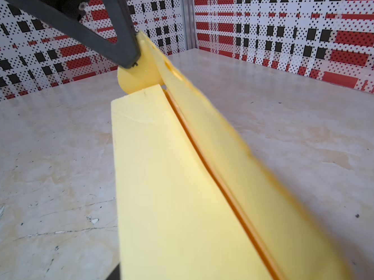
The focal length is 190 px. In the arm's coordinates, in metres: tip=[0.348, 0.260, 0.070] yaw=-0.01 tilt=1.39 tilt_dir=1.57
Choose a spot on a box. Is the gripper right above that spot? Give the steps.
Box: at (180, 205)
Going straight down, the gripper lands at: (194, 259)
Error right in the image ~ -0.003 m
Error up in the image ~ -0.001 m
Image right, in the arm's axes = (cos(yaw), sin(yaw)) = (cos(-0.01), sin(-0.01)) = (1.000, -0.010)
Image up, in the arm's axes = (-sin(yaw), cos(yaw)) = (0.010, 1.000)
Move = error right * image right + error up * image up = -0.003 * (1.000, -0.010) + (-0.001) * (0.010, 1.000) = (-0.003, -0.001) m
Goal = tip + move = (0.348, 0.260) + (-0.003, -0.001) = (0.345, 0.259) m
Distance to move = sqrt((-0.003)**2 + (-0.001)**2) = 0.003 m
Lined up (within 0.02 m)? 0.003 < 0.02, so yes
